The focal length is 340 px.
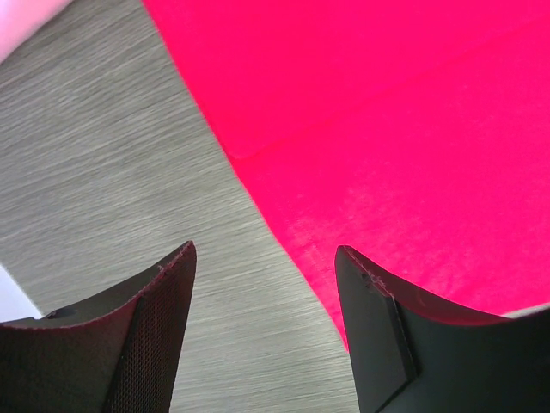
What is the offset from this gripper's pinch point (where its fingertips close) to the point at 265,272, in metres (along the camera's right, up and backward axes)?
(-0.005, -0.032, -0.118)

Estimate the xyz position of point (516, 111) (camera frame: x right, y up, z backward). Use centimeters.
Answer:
(14.0, 5.6, -19.3)

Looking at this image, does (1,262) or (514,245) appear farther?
(1,262)

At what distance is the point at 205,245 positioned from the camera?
26.4cm

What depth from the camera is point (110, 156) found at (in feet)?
0.795

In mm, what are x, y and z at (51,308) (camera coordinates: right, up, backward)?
(-213, -95, -318)

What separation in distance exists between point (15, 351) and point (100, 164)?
0.227m

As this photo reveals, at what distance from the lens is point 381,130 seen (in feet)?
0.687

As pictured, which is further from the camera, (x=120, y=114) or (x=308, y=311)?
(x=308, y=311)

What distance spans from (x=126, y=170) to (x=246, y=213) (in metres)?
0.093

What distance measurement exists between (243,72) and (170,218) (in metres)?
0.121

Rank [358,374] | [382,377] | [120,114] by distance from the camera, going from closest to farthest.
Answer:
[382,377] → [358,374] → [120,114]

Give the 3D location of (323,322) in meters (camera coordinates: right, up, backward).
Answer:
(0.040, -0.095, -0.282)

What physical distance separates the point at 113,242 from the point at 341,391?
246 mm

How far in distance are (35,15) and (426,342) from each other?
9.48 inches

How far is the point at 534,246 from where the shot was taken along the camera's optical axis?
0.227 m

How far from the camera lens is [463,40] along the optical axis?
7.17 inches

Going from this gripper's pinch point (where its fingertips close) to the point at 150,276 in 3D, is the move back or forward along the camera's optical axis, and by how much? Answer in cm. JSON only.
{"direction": "back", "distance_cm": 4.5}

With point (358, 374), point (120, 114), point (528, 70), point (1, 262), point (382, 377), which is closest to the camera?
point (382, 377)

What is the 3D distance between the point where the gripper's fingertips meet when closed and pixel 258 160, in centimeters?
9.4

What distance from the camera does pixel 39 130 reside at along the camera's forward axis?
24.1cm

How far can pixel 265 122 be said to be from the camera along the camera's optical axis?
217 millimetres

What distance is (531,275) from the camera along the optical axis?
237 millimetres

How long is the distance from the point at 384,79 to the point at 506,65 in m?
0.065

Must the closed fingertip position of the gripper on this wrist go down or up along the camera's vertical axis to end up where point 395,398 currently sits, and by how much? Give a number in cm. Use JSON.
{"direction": "down", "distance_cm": 2.9}

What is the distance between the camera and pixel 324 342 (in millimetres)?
291

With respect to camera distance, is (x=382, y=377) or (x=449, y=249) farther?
(x=449, y=249)
